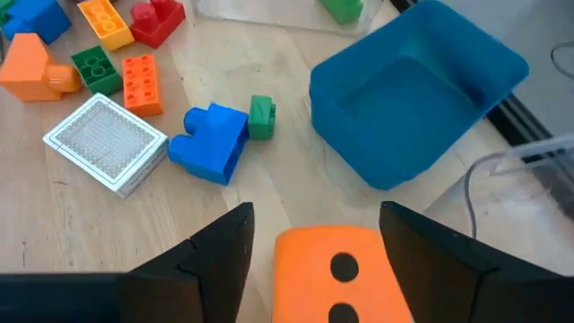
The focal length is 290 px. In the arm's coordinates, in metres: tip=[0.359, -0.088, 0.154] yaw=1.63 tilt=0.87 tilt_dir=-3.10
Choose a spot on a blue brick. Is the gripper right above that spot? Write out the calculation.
Blue brick: pixel (213, 146)
Where the gripper would land: (303, 252)
Gap right in the picture ≈ -0.074 m
Gap up in the picture ≈ 0.097 m
Picture right, in the arm's axes = (cos(yaw), sin(yaw)) = (cos(1.63), sin(1.63)) = (-0.059, 0.998)
Picture up, in the arm's axes = (-sin(yaw), cos(yaw)) = (-0.998, -0.059)
Move = gap right · picture right + gap up · picture up = -0.074 · (-0.059, 0.998) + 0.097 · (-0.998, -0.059) = (-0.092, -0.080) m
Goal = tip + move = (0.359, -0.088) + (-0.092, -0.080) = (0.267, -0.168) m
Length of the move = √((-0.092)² + (-0.080)²) = 0.122 m
Lined up (within 0.02 m)? 0.122 ≥ 0.02, so no
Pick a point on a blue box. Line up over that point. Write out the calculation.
Blue box: pixel (417, 99)
Where the gripper would land: (303, 252)
Gap right in the picture ≈ 0.139 m
Gap up in the picture ≈ 0.188 m
Picture right, in the arm's axes = (cos(yaw), sin(yaw)) = (cos(1.63), sin(1.63)) = (-0.059, 0.998)
Picture up, in the arm's axes = (-sin(yaw), cos(yaw)) = (-0.998, -0.059)
Move = gap right · picture right + gap up · picture up = 0.139 · (-0.059, 0.998) + 0.188 · (-0.998, -0.059) = (-0.196, 0.128) m
Goal = tip + move = (0.359, -0.088) + (-0.196, 0.128) = (0.163, 0.040) m
Length of the move = √((-0.196)² + 0.128²) = 0.234 m
Lined up to begin with (within 0.02 m)? 0.234 ≥ 0.02, so no
